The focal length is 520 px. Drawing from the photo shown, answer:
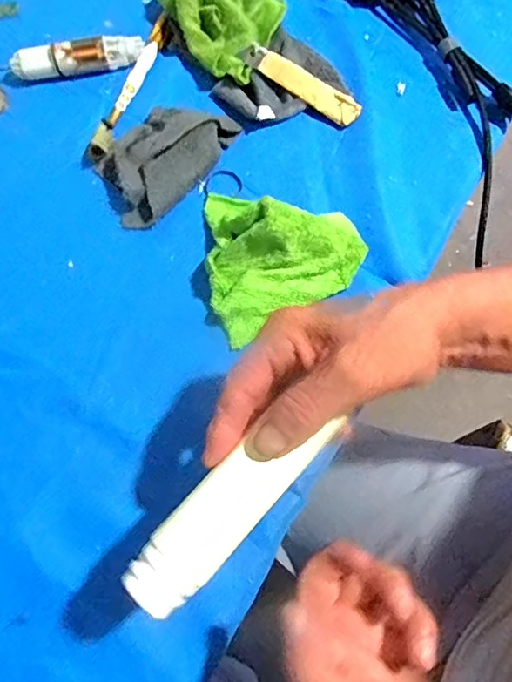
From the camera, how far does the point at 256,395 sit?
0.264 metres

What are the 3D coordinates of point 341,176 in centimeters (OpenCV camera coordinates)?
(6.8, -12.9, 40.5)

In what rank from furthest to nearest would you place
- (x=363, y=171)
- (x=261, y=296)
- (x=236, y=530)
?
1. (x=363, y=171)
2. (x=261, y=296)
3. (x=236, y=530)

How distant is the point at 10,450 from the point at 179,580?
16.8cm

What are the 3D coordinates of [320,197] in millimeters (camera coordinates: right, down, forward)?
(50, -111, 400)

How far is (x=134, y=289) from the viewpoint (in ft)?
1.265

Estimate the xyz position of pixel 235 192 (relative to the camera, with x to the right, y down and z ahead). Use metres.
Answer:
(-0.016, -0.117, 0.408)

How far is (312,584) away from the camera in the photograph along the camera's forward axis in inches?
11.50

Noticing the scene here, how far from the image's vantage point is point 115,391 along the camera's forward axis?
0.361 meters

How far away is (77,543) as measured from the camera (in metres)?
0.326

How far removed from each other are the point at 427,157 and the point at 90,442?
33.1cm

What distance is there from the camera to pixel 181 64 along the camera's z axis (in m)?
0.452

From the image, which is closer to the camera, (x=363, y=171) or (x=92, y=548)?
(x=92, y=548)

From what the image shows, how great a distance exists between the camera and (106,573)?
31.8cm

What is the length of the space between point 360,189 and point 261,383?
0.684ft

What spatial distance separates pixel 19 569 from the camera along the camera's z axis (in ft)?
1.059

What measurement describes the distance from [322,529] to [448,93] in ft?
1.243

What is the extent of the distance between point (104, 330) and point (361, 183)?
224 mm

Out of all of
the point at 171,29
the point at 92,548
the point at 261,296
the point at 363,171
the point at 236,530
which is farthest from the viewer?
the point at 171,29

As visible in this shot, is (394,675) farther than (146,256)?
No

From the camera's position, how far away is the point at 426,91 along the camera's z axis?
0.434 m

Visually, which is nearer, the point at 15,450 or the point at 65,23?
the point at 15,450

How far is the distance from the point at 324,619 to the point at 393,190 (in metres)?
0.297
